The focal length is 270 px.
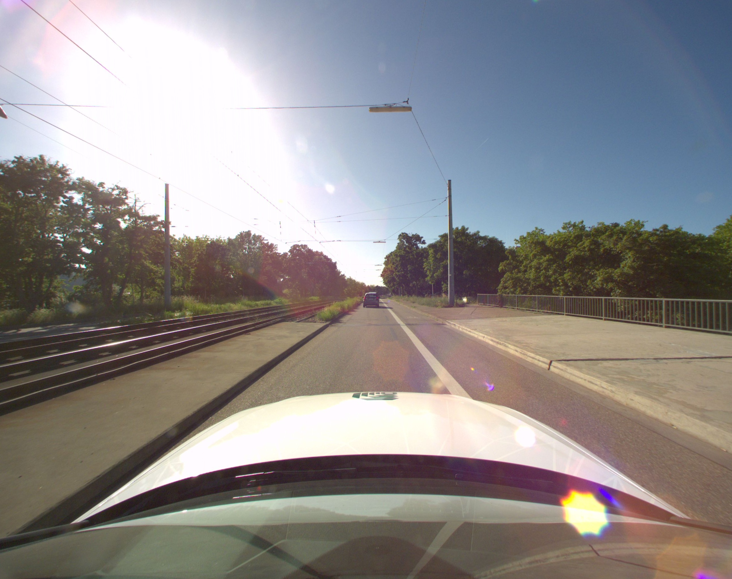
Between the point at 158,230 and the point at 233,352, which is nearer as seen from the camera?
the point at 233,352

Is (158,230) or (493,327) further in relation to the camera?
(158,230)

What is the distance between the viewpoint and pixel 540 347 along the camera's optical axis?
260 inches

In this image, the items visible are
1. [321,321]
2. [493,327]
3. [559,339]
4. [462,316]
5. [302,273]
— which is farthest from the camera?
[302,273]

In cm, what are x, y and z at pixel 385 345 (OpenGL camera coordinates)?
(41, -160, -769)

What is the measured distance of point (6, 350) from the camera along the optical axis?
6686mm

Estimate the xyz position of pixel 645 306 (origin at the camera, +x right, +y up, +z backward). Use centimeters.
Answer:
(1313, -86, -1312)

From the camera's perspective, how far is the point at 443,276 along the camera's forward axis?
1516 inches

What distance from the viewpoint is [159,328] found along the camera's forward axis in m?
9.56

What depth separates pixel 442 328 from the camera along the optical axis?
38.1 feet

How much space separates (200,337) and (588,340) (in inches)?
424

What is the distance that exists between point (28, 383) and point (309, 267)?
6772cm

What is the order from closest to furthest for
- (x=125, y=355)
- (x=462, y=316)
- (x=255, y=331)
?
(x=125, y=355) → (x=255, y=331) → (x=462, y=316)

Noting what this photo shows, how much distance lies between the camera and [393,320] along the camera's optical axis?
47.2ft

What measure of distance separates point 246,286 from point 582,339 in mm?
53814

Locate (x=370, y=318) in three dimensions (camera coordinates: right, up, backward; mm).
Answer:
(-12, -1724, -15526)

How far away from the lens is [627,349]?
6072mm

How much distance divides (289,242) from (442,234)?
2051 cm

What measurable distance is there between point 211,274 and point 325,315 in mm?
32355

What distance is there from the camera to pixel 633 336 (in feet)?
24.4

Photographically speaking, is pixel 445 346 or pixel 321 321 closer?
pixel 445 346

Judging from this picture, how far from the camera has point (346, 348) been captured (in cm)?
741

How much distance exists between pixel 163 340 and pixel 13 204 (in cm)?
1687
